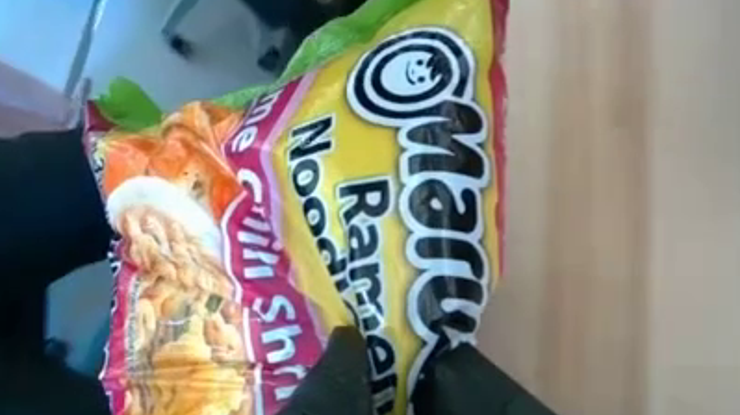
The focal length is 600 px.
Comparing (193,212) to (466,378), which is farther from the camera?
(193,212)

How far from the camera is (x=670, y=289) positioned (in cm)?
14.0

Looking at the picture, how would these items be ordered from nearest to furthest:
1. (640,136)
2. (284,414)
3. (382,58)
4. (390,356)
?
(284,414) < (390,356) < (382,58) < (640,136)

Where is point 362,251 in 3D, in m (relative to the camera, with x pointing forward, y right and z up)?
(0.100, -0.001, -0.007)

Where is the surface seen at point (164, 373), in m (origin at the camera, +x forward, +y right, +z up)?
(0.118, -0.042, -0.034)

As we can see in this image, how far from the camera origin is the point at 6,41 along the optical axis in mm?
1929

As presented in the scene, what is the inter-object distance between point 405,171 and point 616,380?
2.98 inches

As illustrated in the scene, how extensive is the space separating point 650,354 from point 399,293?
73 mm

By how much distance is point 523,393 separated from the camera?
0.077 meters

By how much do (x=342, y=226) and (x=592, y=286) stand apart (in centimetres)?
7.5

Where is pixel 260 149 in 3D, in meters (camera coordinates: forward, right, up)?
(0.117, -0.022, 0.011)

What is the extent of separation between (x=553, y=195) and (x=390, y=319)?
8.4 centimetres

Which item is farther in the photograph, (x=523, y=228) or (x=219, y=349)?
(x=523, y=228)

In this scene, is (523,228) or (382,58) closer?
(382,58)

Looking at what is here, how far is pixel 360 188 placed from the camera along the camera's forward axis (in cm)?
10.4

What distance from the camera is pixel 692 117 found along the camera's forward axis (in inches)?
6.07

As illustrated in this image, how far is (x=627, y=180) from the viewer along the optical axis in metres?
0.155

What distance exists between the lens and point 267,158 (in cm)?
11.6

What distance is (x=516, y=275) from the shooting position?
158 millimetres

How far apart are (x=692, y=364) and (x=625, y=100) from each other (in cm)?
6.8

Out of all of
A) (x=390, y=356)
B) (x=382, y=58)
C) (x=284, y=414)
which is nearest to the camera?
(x=284, y=414)

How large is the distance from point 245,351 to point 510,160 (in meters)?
0.096

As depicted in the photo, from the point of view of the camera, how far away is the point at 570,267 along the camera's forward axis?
0.501ft
